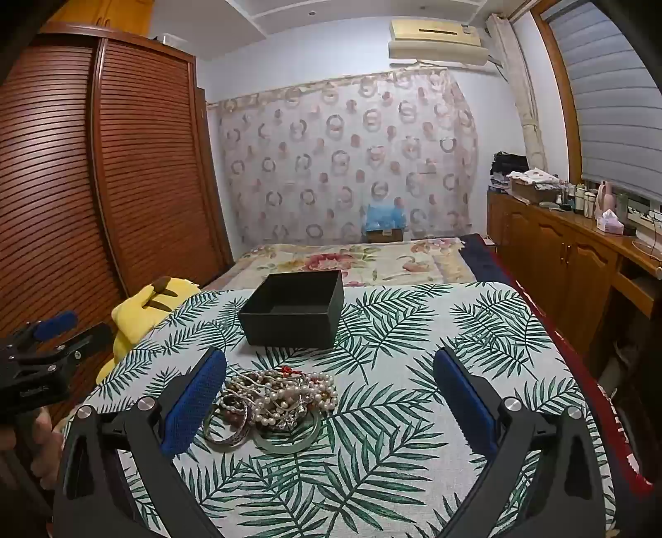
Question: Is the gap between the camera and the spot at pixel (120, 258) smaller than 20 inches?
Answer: No.

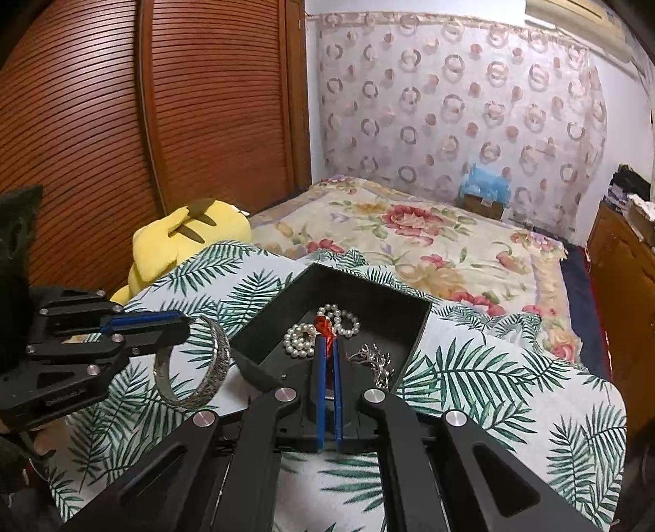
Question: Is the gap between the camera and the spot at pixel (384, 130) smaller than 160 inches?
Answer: Yes.

